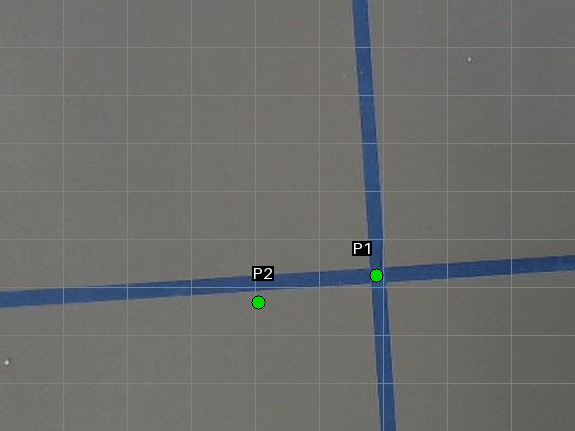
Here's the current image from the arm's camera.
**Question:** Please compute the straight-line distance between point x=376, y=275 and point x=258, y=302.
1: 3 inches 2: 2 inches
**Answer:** 1

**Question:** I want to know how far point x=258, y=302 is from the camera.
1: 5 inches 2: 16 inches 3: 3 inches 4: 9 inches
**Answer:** 2

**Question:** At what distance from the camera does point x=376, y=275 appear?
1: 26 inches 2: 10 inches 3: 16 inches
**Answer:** 3

